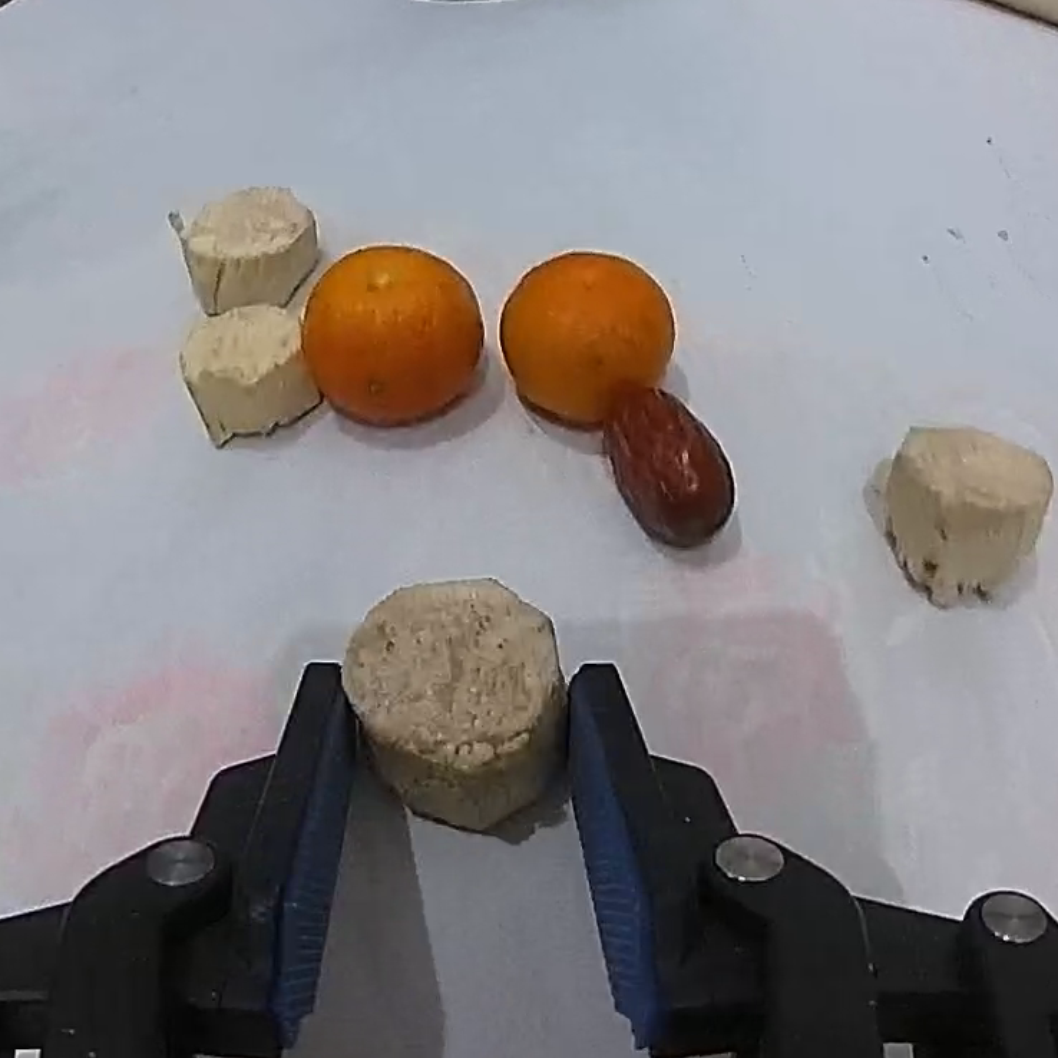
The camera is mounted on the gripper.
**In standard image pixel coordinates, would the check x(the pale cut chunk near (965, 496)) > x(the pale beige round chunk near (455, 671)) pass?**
yes

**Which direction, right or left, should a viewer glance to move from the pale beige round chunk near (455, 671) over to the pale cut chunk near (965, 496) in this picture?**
right

